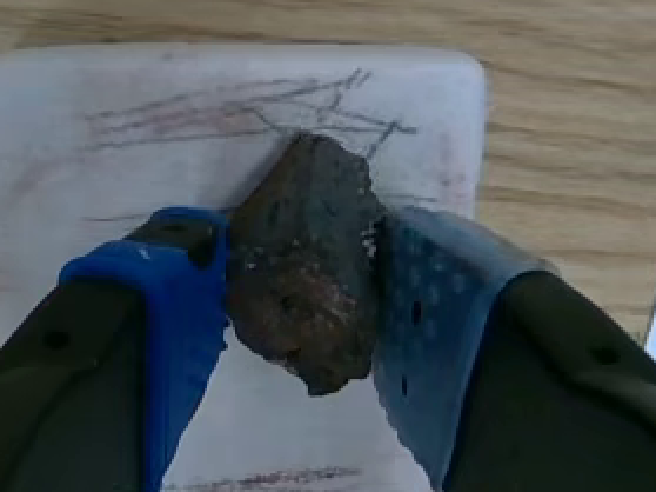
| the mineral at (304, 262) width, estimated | 2.0 centimeters |
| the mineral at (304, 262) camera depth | 12.4 centimeters |
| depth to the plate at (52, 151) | 11.2 centimeters |
